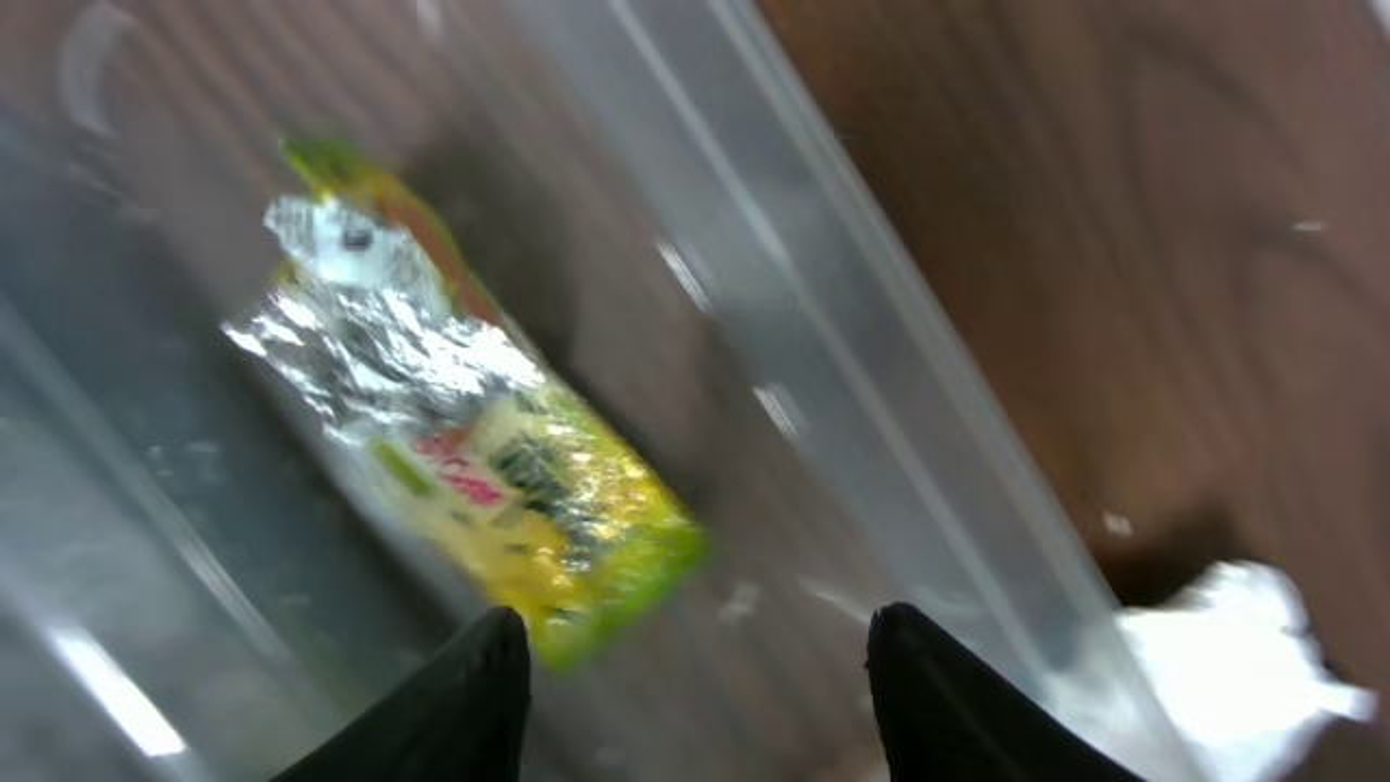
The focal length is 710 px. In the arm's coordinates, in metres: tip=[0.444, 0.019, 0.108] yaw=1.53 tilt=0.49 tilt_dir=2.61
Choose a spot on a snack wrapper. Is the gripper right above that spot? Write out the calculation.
Snack wrapper: at (517, 485)
Where the gripper would land: (610, 513)
Offset right in the picture ≈ -0.022 m
Offset up in the picture ≈ 0.007 m
Picture right, in the arm's axes = (cos(yaw), sin(yaw)) = (cos(1.53), sin(1.53)) = (0.041, 0.999)
Picture up, in the arm's axes = (-sin(yaw), cos(yaw)) = (-0.999, 0.041)
Move = offset right × picture right + offset up × picture up = -0.022 × (0.041, 0.999) + 0.007 × (-0.999, 0.041) = (-0.008, -0.022) m
Target = tip + move = (0.444, 0.019) + (-0.008, -0.022) = (0.436, -0.003) m
Length of the move = √((-0.008)² + (-0.022)²) = 0.023 m
Lined up (within 0.02 m)? 0.023 ≥ 0.02, so no
